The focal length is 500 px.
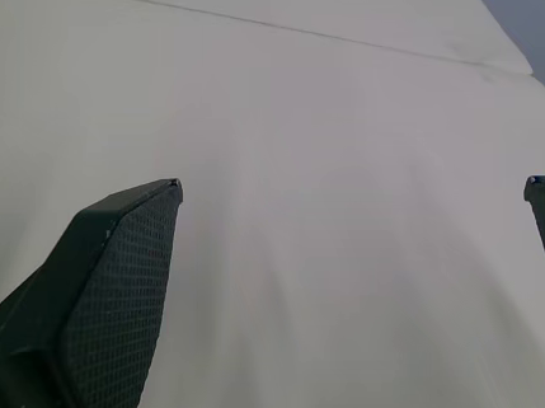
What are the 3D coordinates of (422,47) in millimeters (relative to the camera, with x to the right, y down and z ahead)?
(104, -108, 334)

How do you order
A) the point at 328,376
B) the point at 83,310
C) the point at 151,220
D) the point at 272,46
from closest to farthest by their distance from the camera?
the point at 83,310, the point at 151,220, the point at 328,376, the point at 272,46

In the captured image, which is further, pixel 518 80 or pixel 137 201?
pixel 518 80

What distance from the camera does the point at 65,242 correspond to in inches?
2.80

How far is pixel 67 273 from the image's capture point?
0.066 metres

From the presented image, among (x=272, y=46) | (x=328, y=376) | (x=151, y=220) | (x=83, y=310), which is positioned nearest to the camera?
(x=83, y=310)

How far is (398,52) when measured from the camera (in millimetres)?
319

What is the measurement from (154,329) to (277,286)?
8.3cm

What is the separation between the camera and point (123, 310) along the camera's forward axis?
7.5 cm

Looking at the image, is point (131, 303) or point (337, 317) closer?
point (131, 303)

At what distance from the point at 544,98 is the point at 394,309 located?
233 mm

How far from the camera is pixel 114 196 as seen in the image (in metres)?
0.088

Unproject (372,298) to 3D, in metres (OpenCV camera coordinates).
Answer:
(0.034, 0.032, 0.170)

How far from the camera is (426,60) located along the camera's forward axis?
32.1 cm

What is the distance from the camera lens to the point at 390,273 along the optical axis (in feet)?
0.586

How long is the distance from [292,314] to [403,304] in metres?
0.039

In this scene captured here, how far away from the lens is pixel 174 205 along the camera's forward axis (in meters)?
0.099

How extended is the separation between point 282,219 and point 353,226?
2.8 cm

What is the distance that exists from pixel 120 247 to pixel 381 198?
0.489ft

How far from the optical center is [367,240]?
18.8cm

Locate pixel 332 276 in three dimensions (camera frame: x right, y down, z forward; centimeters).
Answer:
(2.1, 2.5, 17.3)

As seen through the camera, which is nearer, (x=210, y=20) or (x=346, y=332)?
(x=346, y=332)

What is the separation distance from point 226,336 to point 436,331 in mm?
68
